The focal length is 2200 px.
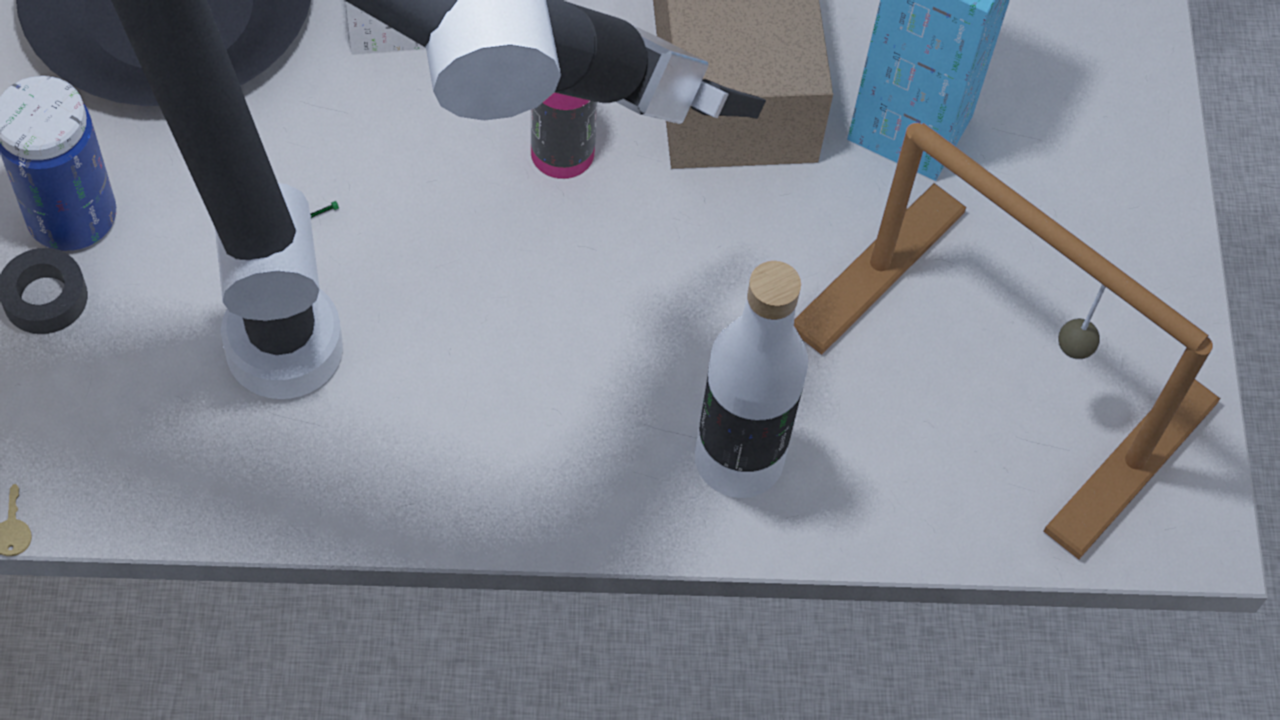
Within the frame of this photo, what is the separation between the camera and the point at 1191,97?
163.2cm

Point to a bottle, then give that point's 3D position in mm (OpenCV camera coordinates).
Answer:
(753, 388), at (69, 17, 1329)

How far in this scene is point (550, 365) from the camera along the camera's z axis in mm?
1498

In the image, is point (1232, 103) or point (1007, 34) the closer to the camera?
point (1007, 34)

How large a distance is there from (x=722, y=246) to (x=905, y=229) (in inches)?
5.10

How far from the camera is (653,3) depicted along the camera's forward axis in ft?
5.390

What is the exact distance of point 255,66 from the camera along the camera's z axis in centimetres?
157.7

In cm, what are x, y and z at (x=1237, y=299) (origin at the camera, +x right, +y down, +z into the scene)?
(67.1, -6.8, 247.1)

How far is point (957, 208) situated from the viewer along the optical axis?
1.561 meters

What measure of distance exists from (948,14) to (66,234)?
61.0cm

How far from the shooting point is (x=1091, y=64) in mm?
1642

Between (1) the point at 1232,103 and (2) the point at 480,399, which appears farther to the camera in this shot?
(1) the point at 1232,103

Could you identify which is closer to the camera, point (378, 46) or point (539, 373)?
point (539, 373)

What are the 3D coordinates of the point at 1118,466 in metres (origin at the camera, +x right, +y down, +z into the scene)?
(0.320, 0.071, 1.470)

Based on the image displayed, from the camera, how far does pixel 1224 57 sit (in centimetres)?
263.2

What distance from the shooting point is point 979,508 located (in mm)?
1463

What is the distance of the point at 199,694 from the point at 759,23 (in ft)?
3.321

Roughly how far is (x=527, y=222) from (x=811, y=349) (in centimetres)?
22.0
